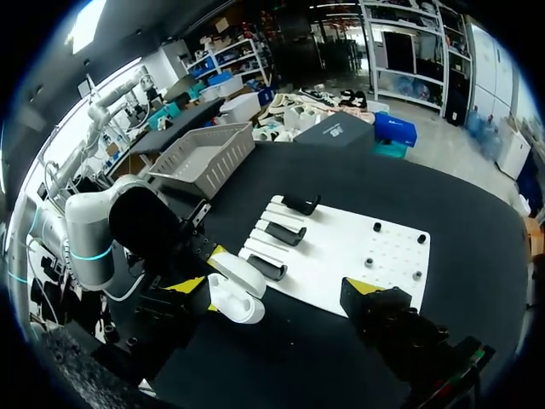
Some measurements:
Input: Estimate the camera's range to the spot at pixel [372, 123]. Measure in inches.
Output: The spot at pixel [372, 123] sits about 32.1 in away.
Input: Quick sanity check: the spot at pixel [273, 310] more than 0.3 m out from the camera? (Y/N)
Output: N
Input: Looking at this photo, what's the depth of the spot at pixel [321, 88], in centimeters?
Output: The spot at pixel [321, 88] sits about 103.6 cm away.
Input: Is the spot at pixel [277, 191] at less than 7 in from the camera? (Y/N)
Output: N
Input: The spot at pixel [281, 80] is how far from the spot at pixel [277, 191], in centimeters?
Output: Around 379.3 cm.
